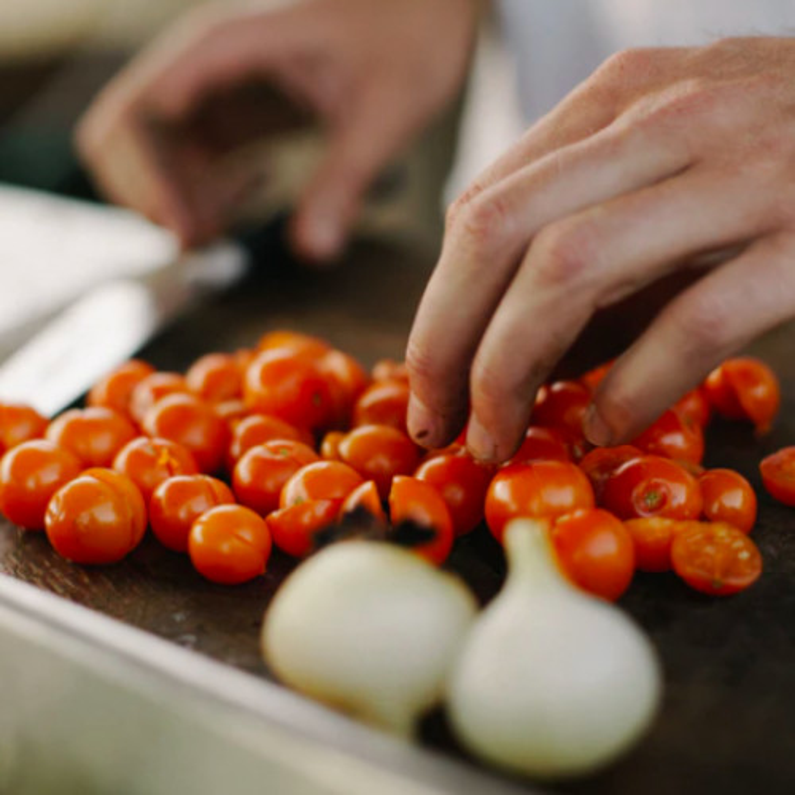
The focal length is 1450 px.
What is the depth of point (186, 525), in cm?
38.3
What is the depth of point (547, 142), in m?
0.376
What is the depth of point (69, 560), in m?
0.386
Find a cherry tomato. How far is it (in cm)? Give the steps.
Position in the image: (536, 493)
Endpoints: (487, 504), (587, 480)
Span in pixels = √((587 - 487)² + (504 - 480)²) = 103 px
Real span ≈ 2.6 cm
Distance = focal length · real span / span in pixels = 1450 · 2.6 / 103 = 36.6 cm
